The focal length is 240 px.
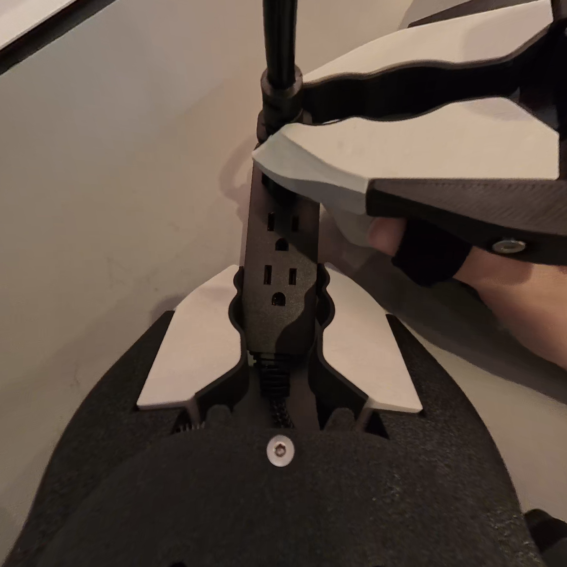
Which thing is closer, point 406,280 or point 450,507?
point 450,507

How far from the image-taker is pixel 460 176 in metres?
0.06

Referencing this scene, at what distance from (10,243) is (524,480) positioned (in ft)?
1.09

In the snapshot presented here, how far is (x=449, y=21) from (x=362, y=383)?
122 millimetres

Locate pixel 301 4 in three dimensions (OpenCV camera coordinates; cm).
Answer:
(1.4, -20.7, 17.6)

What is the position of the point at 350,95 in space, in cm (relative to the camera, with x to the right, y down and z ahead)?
(2.6, -7.2, 9.1)

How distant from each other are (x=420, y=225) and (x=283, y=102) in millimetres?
62

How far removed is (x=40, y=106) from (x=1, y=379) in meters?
0.17

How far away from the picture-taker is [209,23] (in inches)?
6.70

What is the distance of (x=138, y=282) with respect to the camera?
5.62 inches

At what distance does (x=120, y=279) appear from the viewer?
142 millimetres

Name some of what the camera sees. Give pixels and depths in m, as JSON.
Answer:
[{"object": "black plug", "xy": [277, 101], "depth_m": 0.079}, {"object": "black power strip", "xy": [280, 242], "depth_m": 0.125}]

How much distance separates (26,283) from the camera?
139 mm

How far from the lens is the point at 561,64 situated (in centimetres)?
6.9

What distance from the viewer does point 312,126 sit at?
0.269ft

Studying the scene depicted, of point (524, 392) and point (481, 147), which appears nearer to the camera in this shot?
point (481, 147)

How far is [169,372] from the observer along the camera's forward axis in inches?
2.72

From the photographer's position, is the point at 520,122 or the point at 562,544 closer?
the point at 520,122
